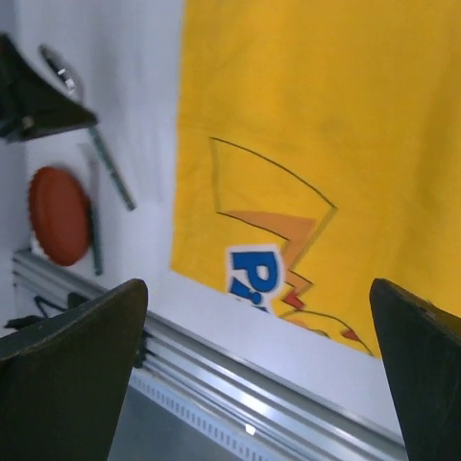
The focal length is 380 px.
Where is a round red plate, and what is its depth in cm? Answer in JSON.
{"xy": [59, 204], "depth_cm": 65.0}
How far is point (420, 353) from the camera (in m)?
0.104
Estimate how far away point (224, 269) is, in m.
0.478
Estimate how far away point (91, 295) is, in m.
0.647
